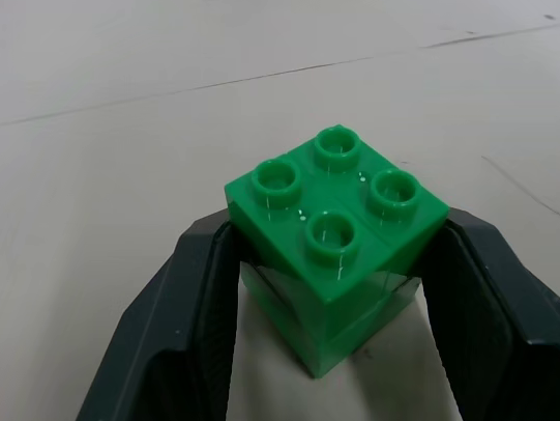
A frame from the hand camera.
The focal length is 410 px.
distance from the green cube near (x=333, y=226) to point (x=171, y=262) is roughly 3.0 centimeters
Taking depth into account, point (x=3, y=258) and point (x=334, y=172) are 10.2 centimeters apart.
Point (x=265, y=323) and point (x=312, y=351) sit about 1.8 centimeters from each other.
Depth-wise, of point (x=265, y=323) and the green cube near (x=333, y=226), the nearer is the green cube near (x=333, y=226).
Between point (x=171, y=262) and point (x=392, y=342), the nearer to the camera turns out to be point (x=171, y=262).
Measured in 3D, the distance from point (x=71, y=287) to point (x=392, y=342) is 8.6 centimeters.
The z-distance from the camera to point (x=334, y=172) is 8.5 centimeters.
